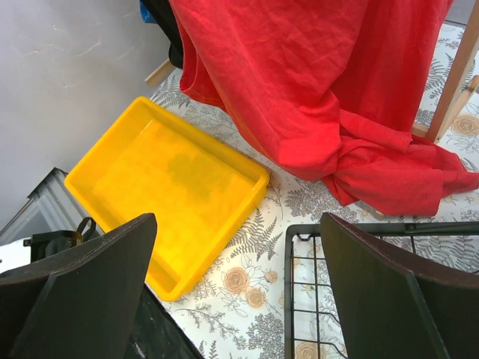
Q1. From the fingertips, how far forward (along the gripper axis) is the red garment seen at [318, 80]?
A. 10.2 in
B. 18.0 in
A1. A.

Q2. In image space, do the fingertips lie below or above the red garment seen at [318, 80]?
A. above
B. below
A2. B.

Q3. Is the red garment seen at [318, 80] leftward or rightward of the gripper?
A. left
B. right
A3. B.

